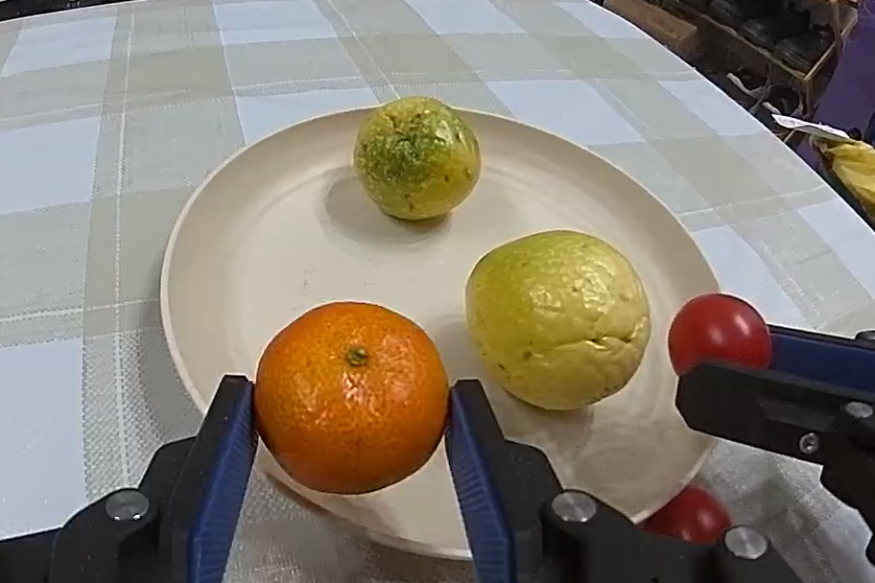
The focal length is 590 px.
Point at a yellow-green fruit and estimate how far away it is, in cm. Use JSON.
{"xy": [555, 302], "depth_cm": 17.8}
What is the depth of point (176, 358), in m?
0.180
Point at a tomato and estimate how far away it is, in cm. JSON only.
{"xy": [725, 328], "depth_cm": 14.7}
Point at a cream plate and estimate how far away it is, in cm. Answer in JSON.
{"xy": [282, 233], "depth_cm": 26.8}
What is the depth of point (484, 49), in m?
0.446
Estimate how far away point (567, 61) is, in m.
0.446
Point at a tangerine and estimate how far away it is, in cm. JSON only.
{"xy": [352, 393], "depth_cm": 10.9}
